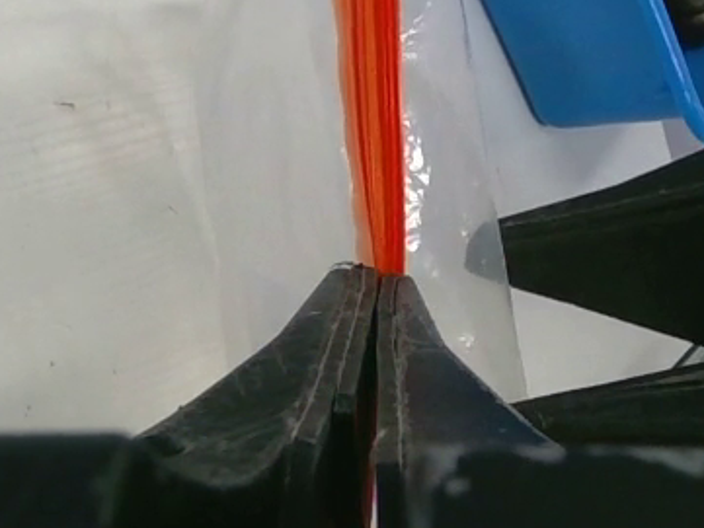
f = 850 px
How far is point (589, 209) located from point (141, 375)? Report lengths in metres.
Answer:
0.214 metres
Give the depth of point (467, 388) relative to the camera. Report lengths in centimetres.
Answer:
9.3 centimetres
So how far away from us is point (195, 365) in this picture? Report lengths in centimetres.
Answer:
37.6 centimetres
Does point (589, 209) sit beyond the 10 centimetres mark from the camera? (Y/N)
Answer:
Y
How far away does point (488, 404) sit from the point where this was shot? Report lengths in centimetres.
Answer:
8.8 centimetres
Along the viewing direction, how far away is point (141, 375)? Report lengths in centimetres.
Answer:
35.6 centimetres
